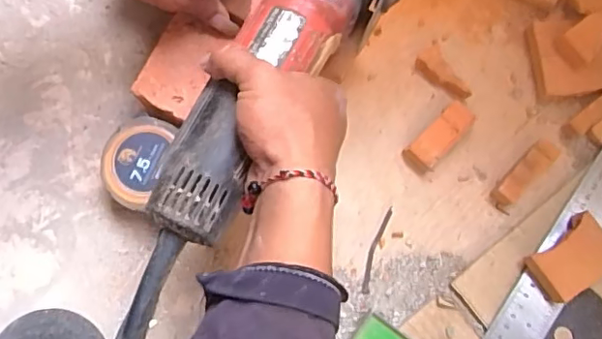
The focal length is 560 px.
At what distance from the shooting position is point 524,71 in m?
0.482

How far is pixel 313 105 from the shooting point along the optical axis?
318mm

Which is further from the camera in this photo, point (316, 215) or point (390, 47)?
point (390, 47)

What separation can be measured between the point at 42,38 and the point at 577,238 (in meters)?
0.479

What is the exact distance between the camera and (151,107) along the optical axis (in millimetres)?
436

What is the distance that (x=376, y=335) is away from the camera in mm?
421

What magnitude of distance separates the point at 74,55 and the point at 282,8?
23.1 cm

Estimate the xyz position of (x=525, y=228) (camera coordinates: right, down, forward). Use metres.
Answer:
(0.183, 0.048, 0.454)

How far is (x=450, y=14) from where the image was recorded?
0.498m

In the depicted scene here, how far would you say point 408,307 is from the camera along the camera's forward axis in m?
0.445

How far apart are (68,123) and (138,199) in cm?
11.0

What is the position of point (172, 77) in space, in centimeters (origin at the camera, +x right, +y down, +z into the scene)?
(-10.0, -7.1, 43.5)

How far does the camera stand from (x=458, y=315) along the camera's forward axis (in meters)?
0.435

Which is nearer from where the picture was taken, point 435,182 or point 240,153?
point 240,153

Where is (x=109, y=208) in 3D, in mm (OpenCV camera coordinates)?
(-159, 33, 465)

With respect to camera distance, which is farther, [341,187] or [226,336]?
[341,187]

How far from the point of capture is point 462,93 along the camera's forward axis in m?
0.473

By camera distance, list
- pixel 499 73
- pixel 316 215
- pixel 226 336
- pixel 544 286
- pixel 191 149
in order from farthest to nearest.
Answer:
1. pixel 499 73
2. pixel 544 286
3. pixel 191 149
4. pixel 316 215
5. pixel 226 336

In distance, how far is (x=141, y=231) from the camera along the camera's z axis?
18.11 inches

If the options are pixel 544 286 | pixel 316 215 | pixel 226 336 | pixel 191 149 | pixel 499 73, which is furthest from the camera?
pixel 499 73

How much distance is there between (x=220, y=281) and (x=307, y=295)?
0.045m

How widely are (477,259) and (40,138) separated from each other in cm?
38.0

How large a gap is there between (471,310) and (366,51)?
232 mm
